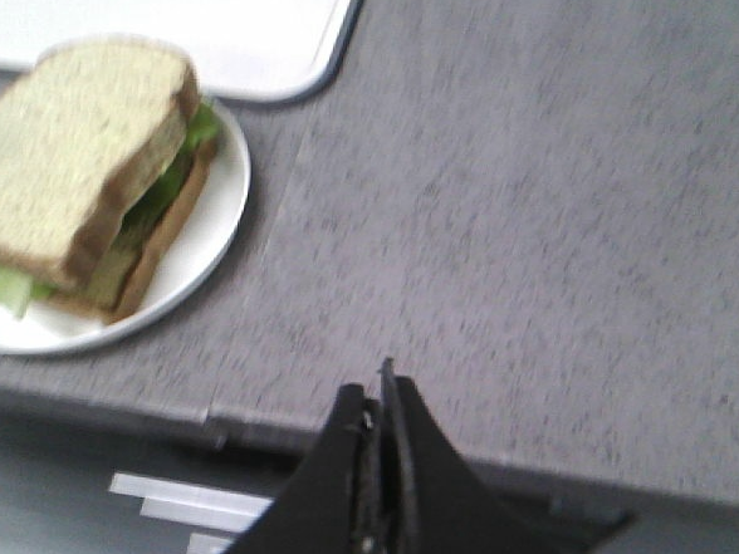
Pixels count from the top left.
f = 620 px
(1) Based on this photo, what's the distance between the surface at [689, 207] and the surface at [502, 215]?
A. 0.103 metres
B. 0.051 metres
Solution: A. 0.103 metres
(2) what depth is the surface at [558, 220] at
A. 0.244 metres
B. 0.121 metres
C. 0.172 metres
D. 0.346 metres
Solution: D. 0.346 metres
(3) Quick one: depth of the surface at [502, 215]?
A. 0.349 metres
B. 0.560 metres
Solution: A. 0.349 metres
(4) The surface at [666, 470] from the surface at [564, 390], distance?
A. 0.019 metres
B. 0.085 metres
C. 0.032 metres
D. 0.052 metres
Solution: D. 0.052 metres
